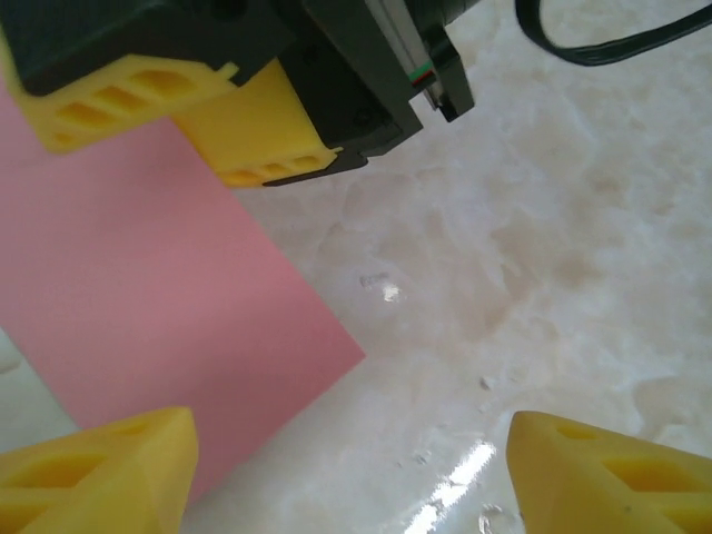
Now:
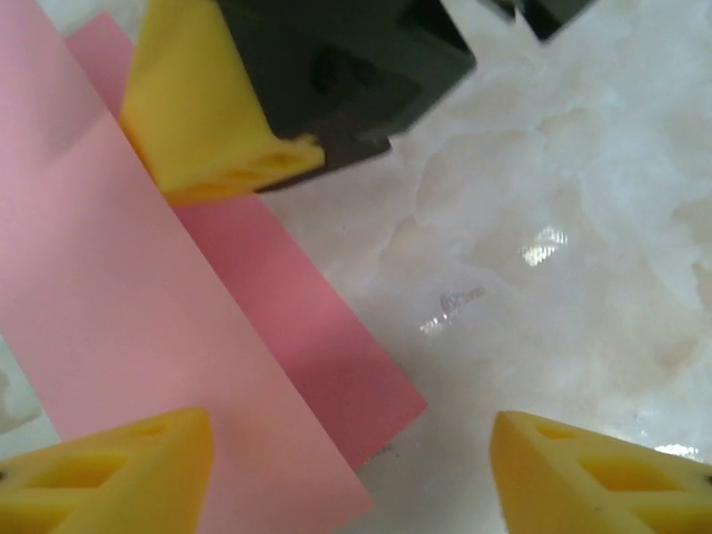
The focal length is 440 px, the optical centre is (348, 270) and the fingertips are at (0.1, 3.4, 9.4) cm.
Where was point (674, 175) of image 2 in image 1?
[489, 212]
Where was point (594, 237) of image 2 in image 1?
[449, 245]
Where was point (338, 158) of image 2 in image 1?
[331, 168]
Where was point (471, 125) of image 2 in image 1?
[376, 168]
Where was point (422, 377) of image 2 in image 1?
[350, 328]
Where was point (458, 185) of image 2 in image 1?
[369, 205]
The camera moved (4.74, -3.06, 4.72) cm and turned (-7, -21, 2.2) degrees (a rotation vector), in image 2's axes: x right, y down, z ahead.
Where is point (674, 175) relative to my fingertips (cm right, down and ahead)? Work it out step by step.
Match in image 1: (489, 212)
Lens distortion: small
Corrected for the turn = (489, 212) rotated by (7, 21, -2.2) degrees = (705, 125)
Disparity in y = 125 - 175 = -50 px
Pixels from centre = 125 - 270 = -145 px
Depth = (focal length × move down - pixels from centre × move ahead) / disparity = (440 × (-3.06) - (-145) × 4.72) / (-50) = (-1346.4 - (-684.4)) / (-50) = -662 / (-50) = 13.2 cm
Right of the camera = (x - centre x) × depth / focal length = (674 - 348) × 13.2 / 440 = 9.8 cm
Down from the camera = (y - centre y) × depth / focal length = (175 - 270) × 13.2 / 440 = -2.9 cm
Offset = (right, down, depth) - fingertips = (9.8, -2.9, 13.2) - (0.1, 3.4, 9.4) = (9.7, -6.3, 3.8) cm
Would the fingertips close on that exact spot? no
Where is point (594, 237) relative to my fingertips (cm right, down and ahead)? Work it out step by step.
Match in image 1: (449, 245)
Lens distortion: small
Corrected for the turn = (449, 245) rotated by (7, 21, -2.2) degrees = (645, 172)
Disparity in y = 172 - 237 = -65 px
Pixels from centre = 172 - 270 = -98 px
Depth = (focal length × move down - pixels from centre × move ahead) / disparity = (440 × (-3.06) - (-98) × 4.72) / (-65) = (-1346.4 - (-462.56)) / (-65) = -883.84 / (-65) = 13.6 cm
Right of the camera = (x - centre x) × depth / focal length = (594 - 348) × 13.6 / 440 = 7.6 cm
Down from the camera = (y - centre y) × depth / focal length = (237 - 270) × 13.6 / 440 = -1.0 cm
Offset = (right, down, depth) - fingertips = (7.6, -1.0, 13.6) - (0.1, 3.4, 9.4) = (7.5, -4.4, 4.2) cm
Would the fingertips close on that exact spot? no
